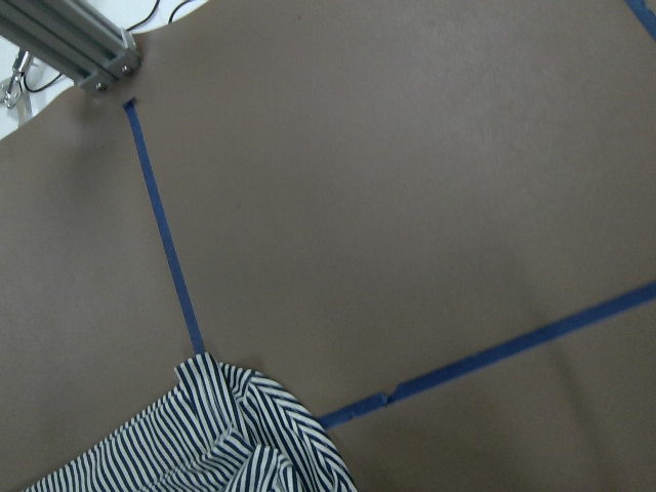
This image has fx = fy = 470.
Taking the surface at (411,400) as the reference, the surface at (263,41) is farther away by 10.6 centimetres.
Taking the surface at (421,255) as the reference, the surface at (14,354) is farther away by 11.2 centimetres.
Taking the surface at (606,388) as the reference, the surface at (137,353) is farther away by 11.9 centimetres.
